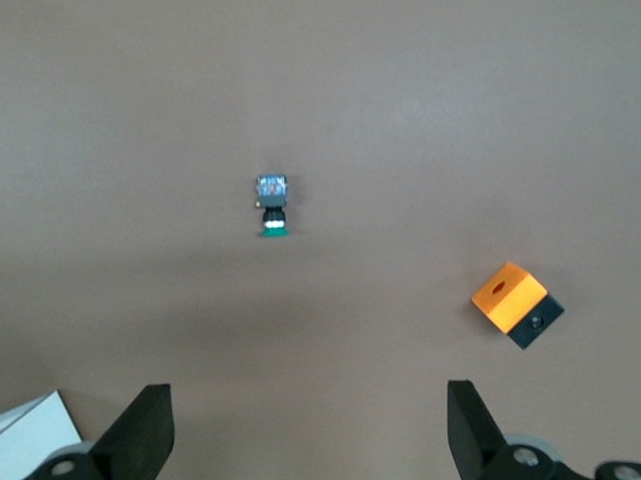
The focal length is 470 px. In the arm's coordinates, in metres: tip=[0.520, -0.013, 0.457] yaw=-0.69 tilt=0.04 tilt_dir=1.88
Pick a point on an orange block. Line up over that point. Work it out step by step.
Orange block: pixel (512, 293)
Spot straight below the gripper: (341, 231)
Error right in the image ≈ 0.205 m
Error up in the image ≈ -0.067 m
Image right, in the arm's axes = (cos(yaw), sin(yaw)) = (cos(-0.69), sin(-0.69)) = (0.771, -0.637)
Image up, in the arm's axes = (-sin(yaw), cos(yaw)) = (0.637, 0.771)
Move = error right × image right + error up × image up = 0.205 × (0.771, -0.637) + (-0.067) × (0.637, 0.771) = (0.115, -0.182) m
Goal = tip + move = (0.520, -0.013) + (0.115, -0.182) = (0.635, -0.195) m
Distance to move = √(0.115² + (-0.182)²) = 0.215 m
Already lined up (within 0.02 m)? 0.215 ≥ 0.02, so no
